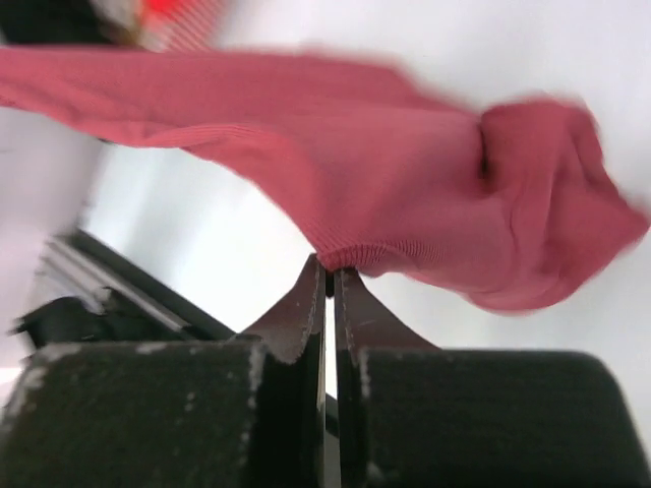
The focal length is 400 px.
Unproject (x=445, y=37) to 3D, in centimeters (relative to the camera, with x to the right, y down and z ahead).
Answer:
(14.9, -27.1, 46.9)

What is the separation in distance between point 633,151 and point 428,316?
244 millimetres

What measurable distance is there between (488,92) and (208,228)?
0.41m

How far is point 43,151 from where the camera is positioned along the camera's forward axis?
0.65m

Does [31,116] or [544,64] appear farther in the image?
[31,116]

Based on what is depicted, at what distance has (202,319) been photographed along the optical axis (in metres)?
0.55

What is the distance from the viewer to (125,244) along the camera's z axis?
65.8 cm

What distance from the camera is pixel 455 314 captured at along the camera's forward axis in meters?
0.39

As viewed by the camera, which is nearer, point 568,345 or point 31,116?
point 568,345

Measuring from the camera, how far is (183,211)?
0.61 meters

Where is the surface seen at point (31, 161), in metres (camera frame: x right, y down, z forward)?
(-0.477, -0.162, 0.639)

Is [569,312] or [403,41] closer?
[569,312]

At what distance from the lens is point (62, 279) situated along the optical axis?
69.0 centimetres

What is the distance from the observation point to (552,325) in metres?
0.35

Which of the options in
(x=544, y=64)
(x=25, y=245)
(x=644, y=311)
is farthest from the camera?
(x=25, y=245)

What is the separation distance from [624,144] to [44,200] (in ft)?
2.70

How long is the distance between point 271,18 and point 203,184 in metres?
0.29

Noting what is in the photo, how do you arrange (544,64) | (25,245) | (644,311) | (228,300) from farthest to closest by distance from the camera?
1. (25,245)
2. (228,300)
3. (544,64)
4. (644,311)

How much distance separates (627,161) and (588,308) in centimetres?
14.2

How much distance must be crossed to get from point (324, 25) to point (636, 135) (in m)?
0.42

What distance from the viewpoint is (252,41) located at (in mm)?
625

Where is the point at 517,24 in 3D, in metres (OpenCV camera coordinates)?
(0.220, -0.265, 0.431)

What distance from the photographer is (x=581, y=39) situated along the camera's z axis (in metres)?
0.40
